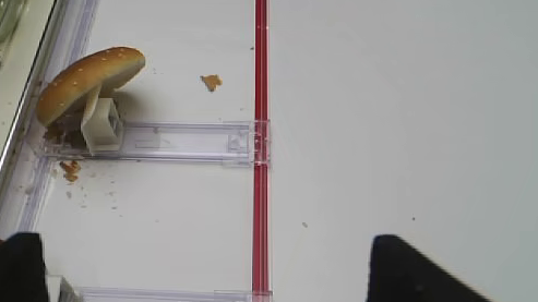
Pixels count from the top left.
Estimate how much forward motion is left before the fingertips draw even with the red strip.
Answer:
Roughly 18.6 centimetres
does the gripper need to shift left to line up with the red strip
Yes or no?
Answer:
No
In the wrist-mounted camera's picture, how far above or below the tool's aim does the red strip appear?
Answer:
Down by 14.3 centimetres
